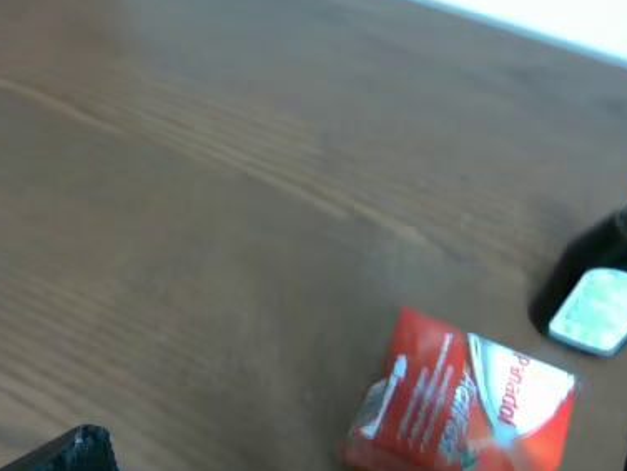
For this image, determine the depth of point (543,37). Measure in cm. Answer: 53.7
Which sits in front relative to the camera, point (291,90) or point (365,396)? Answer: point (365,396)
Measure how much further back point (514,80) is relative to point (32,75). Measure in cm. Answer: 6.4
Need the farther of point (621,212) and point (228,197) from the camera. Answer: point (228,197)
